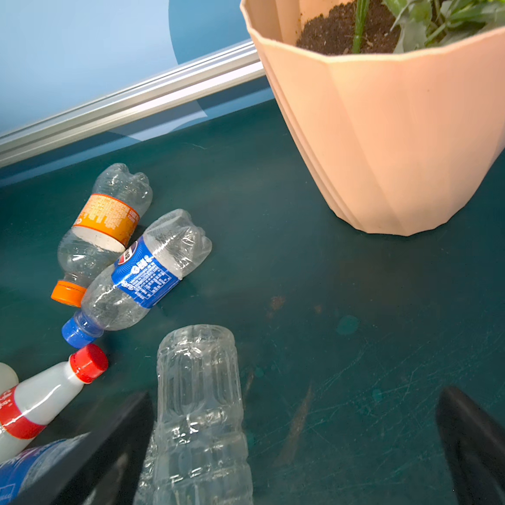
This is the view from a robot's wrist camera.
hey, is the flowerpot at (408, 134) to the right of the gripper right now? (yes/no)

yes

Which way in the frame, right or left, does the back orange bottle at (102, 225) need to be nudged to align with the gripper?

right

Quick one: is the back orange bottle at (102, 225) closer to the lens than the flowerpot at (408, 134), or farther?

farther

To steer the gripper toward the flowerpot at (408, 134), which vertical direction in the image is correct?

up

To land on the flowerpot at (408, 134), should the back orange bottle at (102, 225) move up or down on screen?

up

